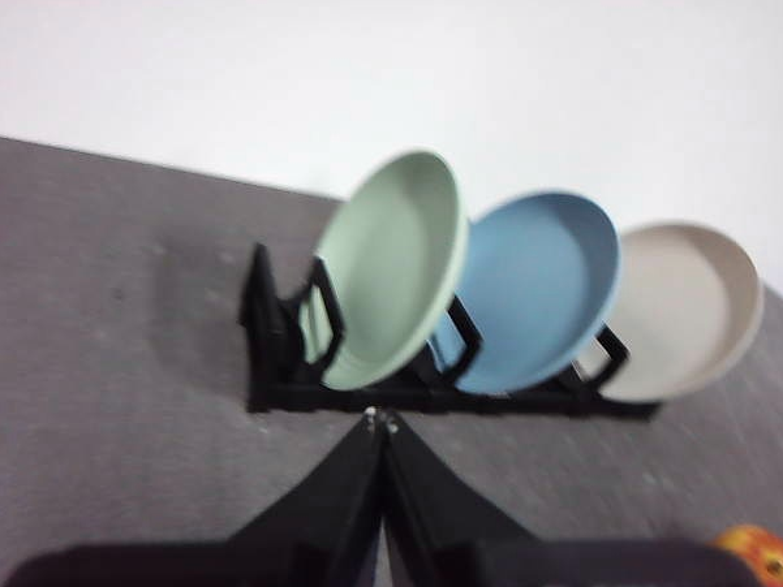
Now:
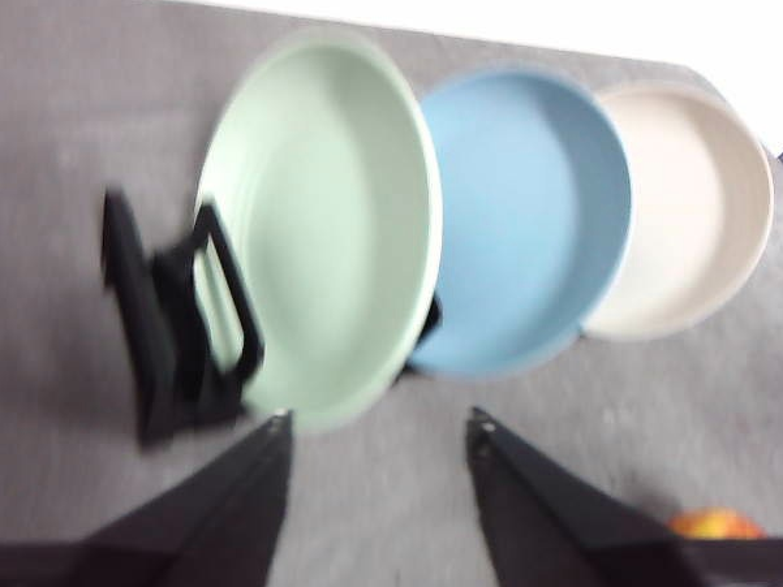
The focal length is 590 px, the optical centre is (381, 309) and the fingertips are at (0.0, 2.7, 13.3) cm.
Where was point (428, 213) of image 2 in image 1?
[455, 240]
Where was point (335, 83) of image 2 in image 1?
[412, 178]
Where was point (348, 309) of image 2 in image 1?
[402, 320]
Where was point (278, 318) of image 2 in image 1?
[356, 331]
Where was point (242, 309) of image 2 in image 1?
[334, 310]
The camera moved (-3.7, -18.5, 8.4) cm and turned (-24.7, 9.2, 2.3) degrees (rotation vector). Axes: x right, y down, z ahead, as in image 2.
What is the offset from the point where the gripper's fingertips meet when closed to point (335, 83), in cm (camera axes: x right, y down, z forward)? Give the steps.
In image 1: (412, 178)
Lens distortion: small
Corrected for the turn = (412, 178) rotated by (24.7, -9.2, -2.3) degrees = (299, -141)
Shift in y = -141 - 83 = -224 px
Pixels from centre = -141 - 309 = -450 px
Depth = (focal length * move down - pixels from centre * move ahead) / shift = (590 * (-18.5) - (-450) * 8.4) / (-224) = (-10915 - (-3780)) / (-224) = -7135 / (-224) = 31.9 cm
Right of the camera = (x - centre x) * depth / focal length = (335 - 381) * 31.9 / 590 = -2.5 cm
Down from the camera = (y - centre y) * depth / focal length = (83 - 309) * 31.9 / 590 = -12.2 cm
Offset = (right, down, depth) - fingertips = (-2.5, -12.2, 31.9) - (0.0, 2.7, 13.3) = (-2.5, -14.9, 18.6) cm
Between the fingers? no
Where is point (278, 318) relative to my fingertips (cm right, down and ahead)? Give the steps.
In image 1: (356, 331)
Lens distortion: small
Corrected for the turn = (356, 331) rotated by (24.7, -9.2, -2.3) degrees = (247, 64)
Shift in y = 64 - 318 = -254 px
Pixels from centre = 64 - 309 = -245 px
Depth = (focal length * move down - pixels from centre * move ahead) / shift = (590 * (-18.5) - (-245) * 8.4) / (-254) = (-10915 - (-2058)) / (-254) = -8857 / (-254) = 34.9 cm
Right of the camera = (x - centre x) * depth / focal length = (278 - 381) * 34.9 / 590 = -6.1 cm
Down from the camera = (y - centre y) * depth / focal length = (318 - 309) * 34.9 / 590 = 0.5 cm
Offset = (right, down, depth) - fingertips = (-6.1, 0.5, 34.9) - (0.0, 2.7, 13.3) = (-6.1, -2.2, 21.6) cm
Between the fingers? no
